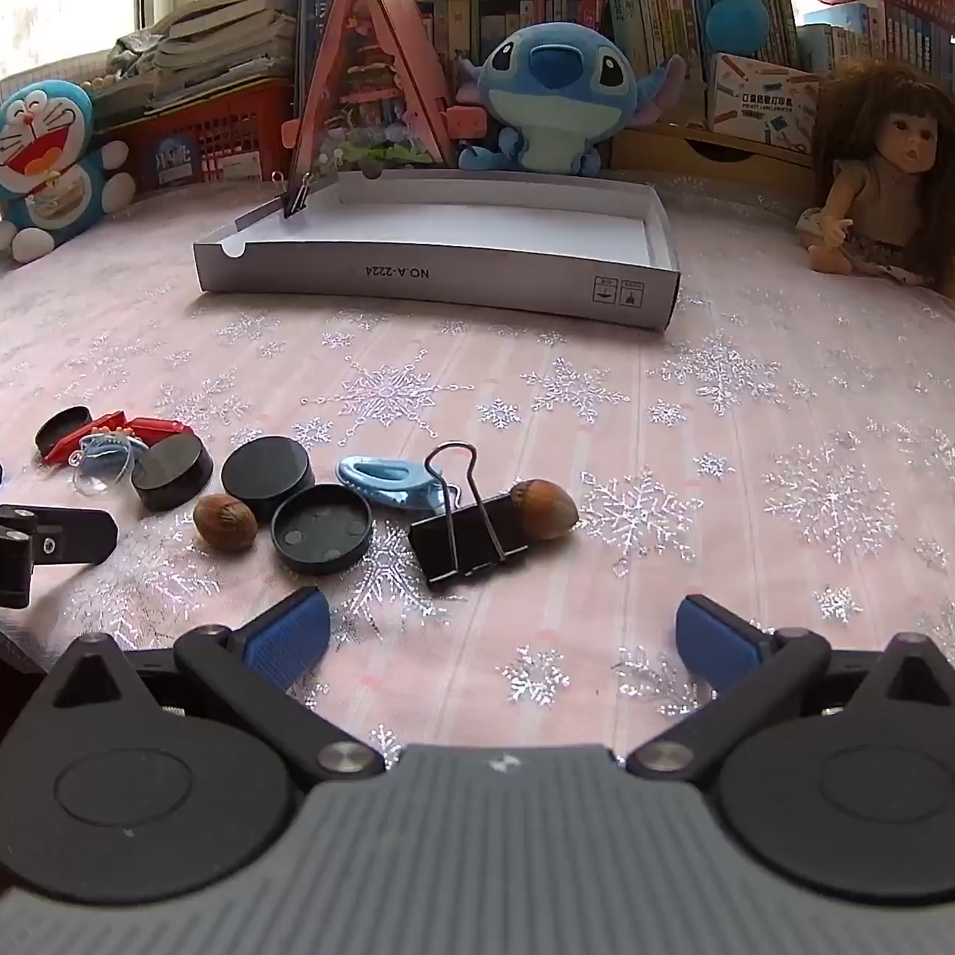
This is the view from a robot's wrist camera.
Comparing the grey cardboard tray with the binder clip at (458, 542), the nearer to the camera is the binder clip.
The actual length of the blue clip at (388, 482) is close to 37 mm.
